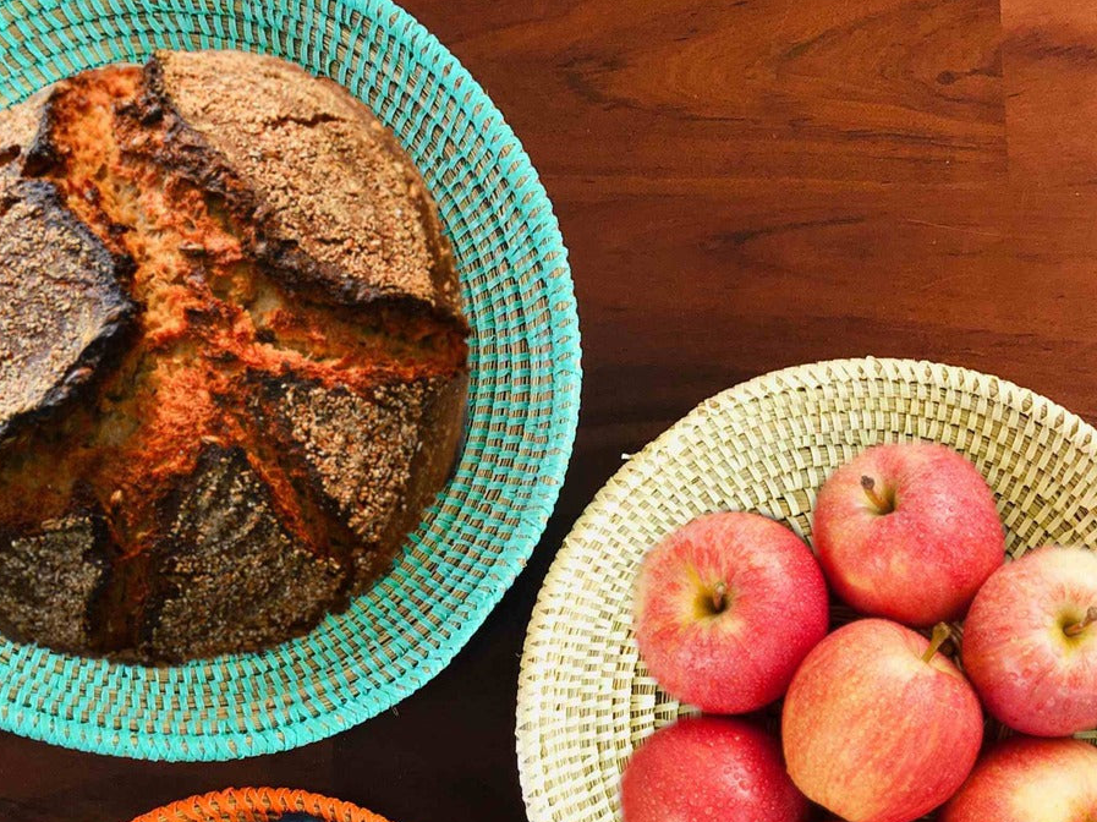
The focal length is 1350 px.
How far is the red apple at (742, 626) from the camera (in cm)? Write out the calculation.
Endpoints: (730, 511), (730, 715)
Physical span ≈ 10.6 cm
Span in pixels = 715 - 511 = 204 px
Depth = focal length · physical span / span in pixels = 1350 · 10.6 / 204 = 70.1 cm
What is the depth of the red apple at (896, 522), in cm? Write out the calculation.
Endpoints: (813, 533), (1005, 534)
Physical span ≈ 9.9 cm
Span in pixels = √((1005 - 813)² + (534 - 533)²) = 192 px
Depth = focal length · physical span / span in pixels = 1350 · 9.9 / 192 = 69.6 cm
